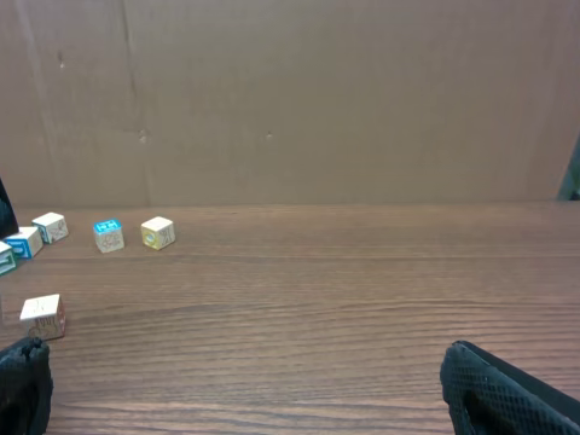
Question: Say the depth of the point at column 155, row 88. In centimeters, please.
Answer: Seen from the camera, the point at column 155, row 88 lies at a depth of 55.0 cm.

Question: Say the depth of the point at column 353, row 265. In centimeters, please.
Answer: Seen from the camera, the point at column 353, row 265 lies at a depth of 47.7 cm.

Question: Say the depth of the point at column 336, row 141. In centimeters, please.
Answer: Seen from the camera, the point at column 336, row 141 lies at a depth of 60.7 cm.

Question: Say the depth of the point at column 508, row 134. In centimeters, please.
Answer: Seen from the camera, the point at column 508, row 134 lies at a depth of 62.4 cm.

Question: Say the depth of the point at column 65, row 228. In centimeters, please.
Answer: Seen from the camera, the point at column 65, row 228 lies at a depth of 51.9 cm.

Question: Say the depth of the point at column 364, row 156. In centimeters, please.
Answer: Seen from the camera, the point at column 364, row 156 lies at a depth of 62.0 cm.

